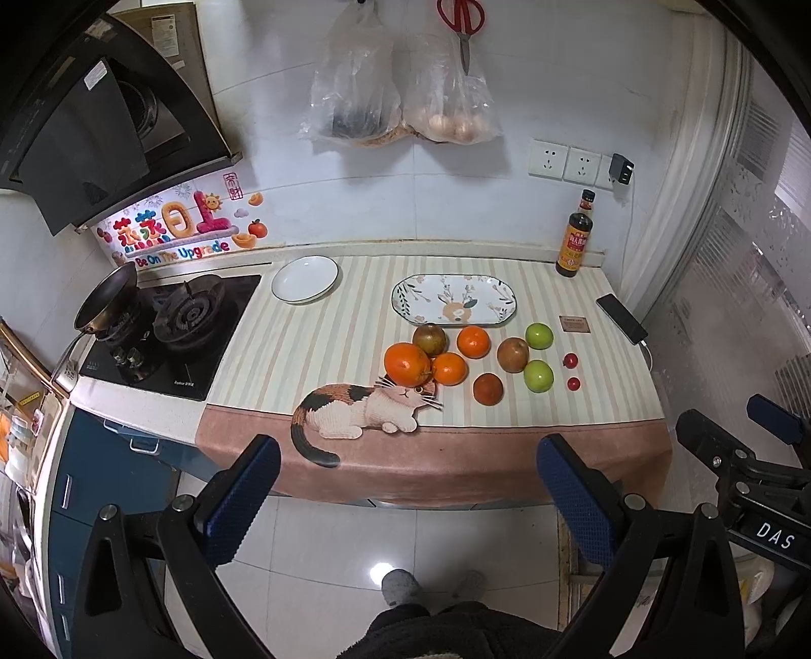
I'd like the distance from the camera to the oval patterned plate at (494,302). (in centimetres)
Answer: 68.7 centimetres.
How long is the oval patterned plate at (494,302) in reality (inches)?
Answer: 11.1 inches.
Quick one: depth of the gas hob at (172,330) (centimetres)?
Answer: 66.2 centimetres.
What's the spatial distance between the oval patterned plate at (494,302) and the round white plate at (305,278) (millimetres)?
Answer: 479 millimetres.
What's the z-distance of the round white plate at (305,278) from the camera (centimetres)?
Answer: 77.0 centimetres.
